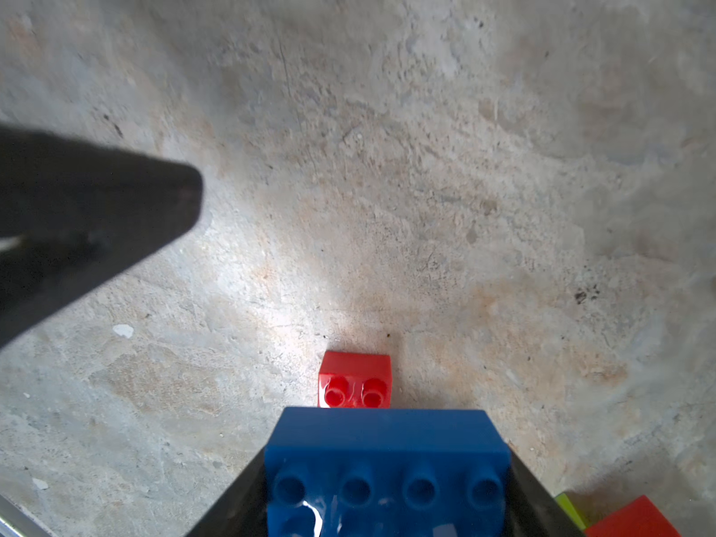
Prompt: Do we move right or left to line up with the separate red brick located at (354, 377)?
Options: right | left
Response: left

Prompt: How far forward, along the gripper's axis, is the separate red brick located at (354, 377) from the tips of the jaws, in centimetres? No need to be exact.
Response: 4 cm

